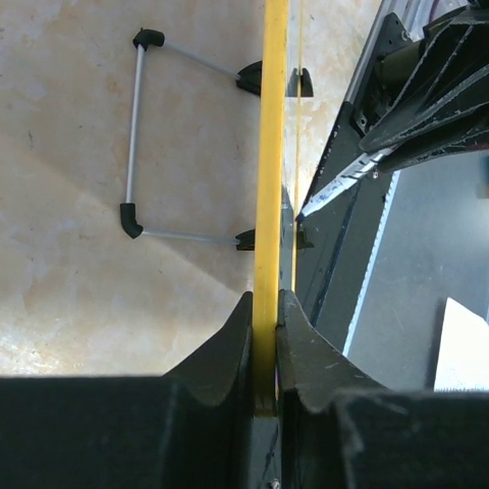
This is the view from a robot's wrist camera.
How far forward, along the gripper's axis, is the marker from the tips of the jaws in meters? Reply in plain English.
Estimated 0.116 m.
How far forward, along the gripper's axis, is the yellow strip at (270, 162) from the tips of the jaws in meters? Reply in plain English.
Estimated 0.006 m.
For the marker, what's the left/right correction for the gripper in meters? Reply in plain English.
Estimate: 0.056 m to the right.
How much do the fingers need to go left or right to get in line with the yellow strip at (270, 162) in meters? Reply in plain English.
It comes to 0.001 m to the right.
